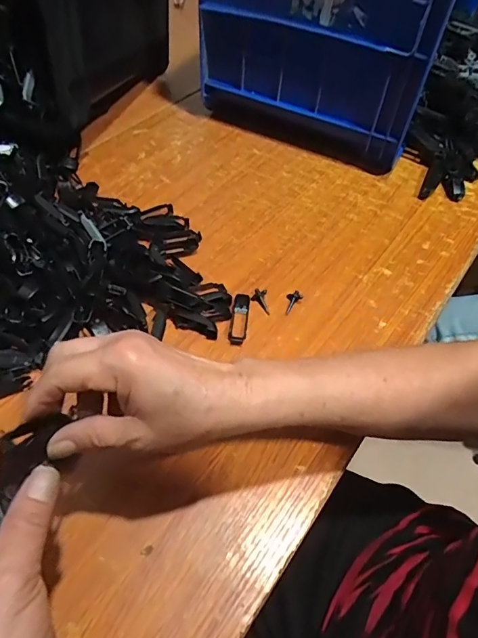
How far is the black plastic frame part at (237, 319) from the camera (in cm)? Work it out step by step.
Endpoints: (243, 294), (235, 345)
Real size: about 5.3 cm
Size in the image = sqrt((243 - 235)^2 + (345 - 294)^2) = 52 px
Focal length: about 440 px
Depth = focal length * real size / size in the image = 440 * 5.3 / 52 = 44.8 cm
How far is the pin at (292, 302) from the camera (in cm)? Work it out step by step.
Endpoints: (302, 295), (285, 314)
Real size: about 2.7 cm
Size in the image = sqrt((302 - 285)^2 + (314 - 295)^2) = 25 px
Depth = focal length * real size / size in the image = 440 * 2.7 / 25 = 47.5 cm
